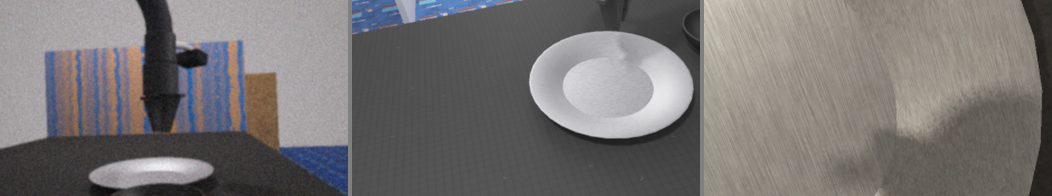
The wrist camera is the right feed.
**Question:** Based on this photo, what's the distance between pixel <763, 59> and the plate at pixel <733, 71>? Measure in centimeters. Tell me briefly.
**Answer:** They're about 1.2 cm apart.

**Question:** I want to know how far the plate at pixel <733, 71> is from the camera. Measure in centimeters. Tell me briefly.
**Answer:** Depth: 21.5 cm.

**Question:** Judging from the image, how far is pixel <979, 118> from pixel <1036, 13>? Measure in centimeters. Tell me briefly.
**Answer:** Straight line: 4.4 cm.

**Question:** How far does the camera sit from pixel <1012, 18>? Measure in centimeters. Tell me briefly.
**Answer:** Close to 20.5 cm.

